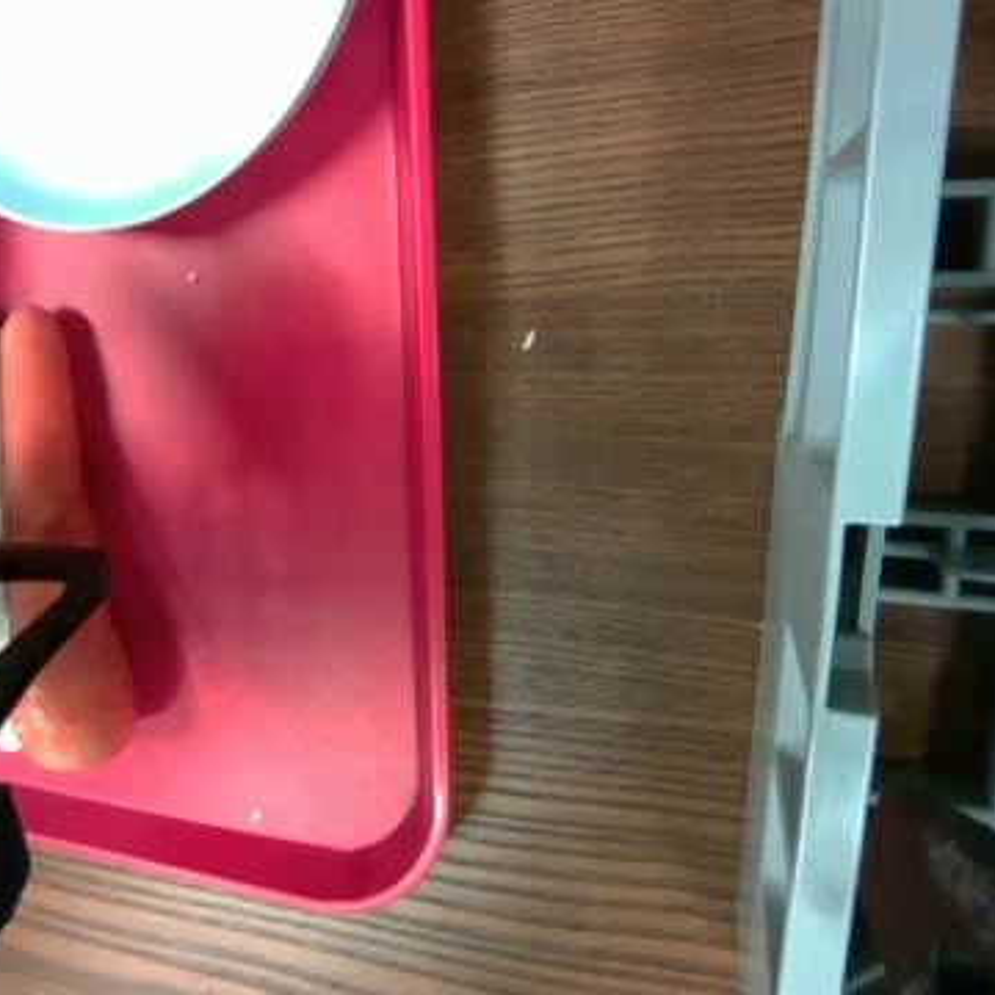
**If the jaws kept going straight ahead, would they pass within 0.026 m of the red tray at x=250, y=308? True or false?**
False.

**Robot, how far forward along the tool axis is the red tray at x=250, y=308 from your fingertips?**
Something like 193 mm.

